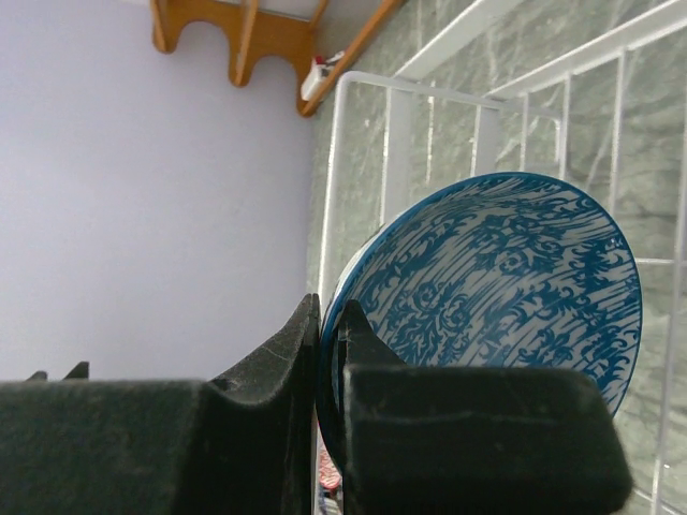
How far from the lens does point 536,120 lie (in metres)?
0.272

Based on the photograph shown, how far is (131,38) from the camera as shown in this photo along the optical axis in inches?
31.10

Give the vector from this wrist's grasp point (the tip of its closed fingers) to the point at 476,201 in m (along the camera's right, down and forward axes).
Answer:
(0.048, -0.036, 0.002)

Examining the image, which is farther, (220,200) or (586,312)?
(220,200)

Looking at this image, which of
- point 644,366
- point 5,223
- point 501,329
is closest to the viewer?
point 501,329

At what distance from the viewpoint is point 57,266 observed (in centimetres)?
77.2

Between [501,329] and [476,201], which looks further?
[501,329]

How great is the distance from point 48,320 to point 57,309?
0.024 m

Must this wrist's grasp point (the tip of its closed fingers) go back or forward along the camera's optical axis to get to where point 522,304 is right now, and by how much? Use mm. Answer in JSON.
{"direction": "forward", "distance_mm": 22}

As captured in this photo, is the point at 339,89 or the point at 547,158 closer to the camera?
the point at 339,89

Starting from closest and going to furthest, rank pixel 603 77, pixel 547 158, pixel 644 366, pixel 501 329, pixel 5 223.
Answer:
pixel 501 329 → pixel 644 366 → pixel 603 77 → pixel 547 158 → pixel 5 223

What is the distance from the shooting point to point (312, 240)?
2.782 ft

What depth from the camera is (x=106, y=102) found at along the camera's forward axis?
784 mm

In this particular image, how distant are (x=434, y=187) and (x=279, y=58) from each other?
0.636 m

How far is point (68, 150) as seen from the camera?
0.769 metres

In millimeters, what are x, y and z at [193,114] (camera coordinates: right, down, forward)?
(-312, -278, 831)

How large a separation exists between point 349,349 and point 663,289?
174 mm

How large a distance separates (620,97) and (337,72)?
506 mm

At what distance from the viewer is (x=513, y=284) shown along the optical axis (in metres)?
0.170

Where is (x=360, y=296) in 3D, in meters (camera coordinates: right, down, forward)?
(0.003, 0.015, 0.148)

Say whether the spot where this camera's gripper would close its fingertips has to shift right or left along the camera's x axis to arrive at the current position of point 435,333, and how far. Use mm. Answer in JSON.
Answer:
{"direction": "right", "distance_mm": 36}

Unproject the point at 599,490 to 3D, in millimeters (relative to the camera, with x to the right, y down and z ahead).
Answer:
(17, 16, 29)

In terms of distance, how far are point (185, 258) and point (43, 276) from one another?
24.7 cm

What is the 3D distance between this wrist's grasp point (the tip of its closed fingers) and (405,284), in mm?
25

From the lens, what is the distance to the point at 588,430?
31 mm

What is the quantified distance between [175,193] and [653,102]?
800 mm

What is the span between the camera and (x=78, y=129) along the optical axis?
77.2 centimetres
